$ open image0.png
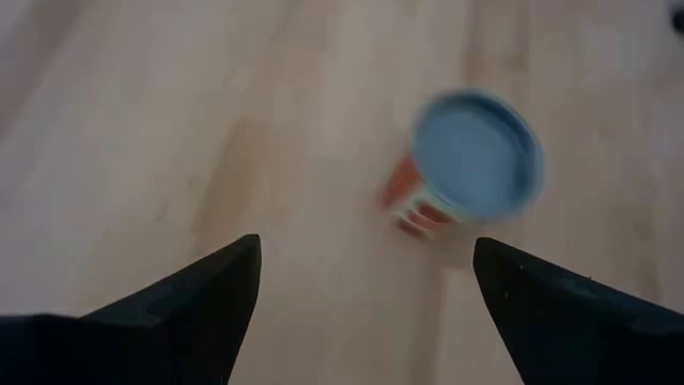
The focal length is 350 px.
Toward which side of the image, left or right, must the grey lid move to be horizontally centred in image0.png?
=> left
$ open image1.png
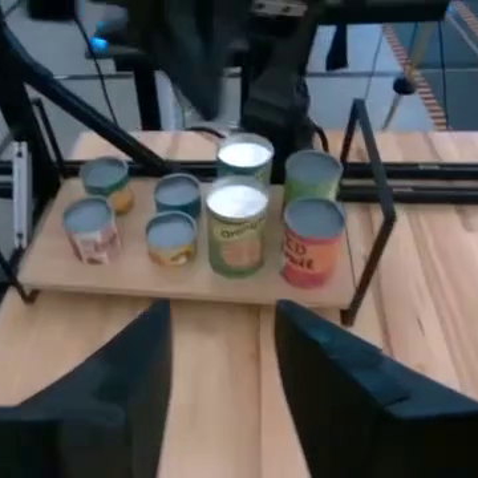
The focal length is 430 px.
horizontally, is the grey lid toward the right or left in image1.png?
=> right
